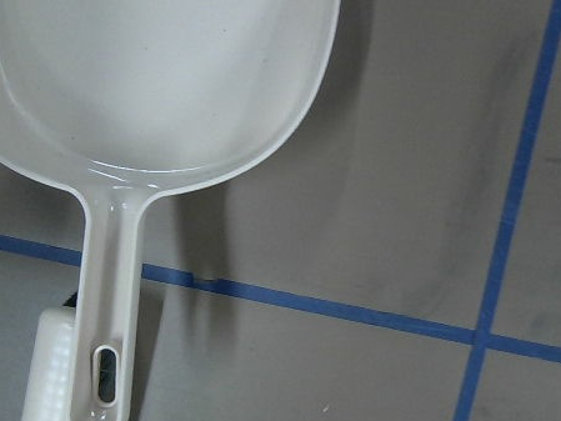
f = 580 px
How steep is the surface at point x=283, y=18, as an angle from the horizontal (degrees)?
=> 2 degrees
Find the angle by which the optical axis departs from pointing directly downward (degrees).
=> 3 degrees
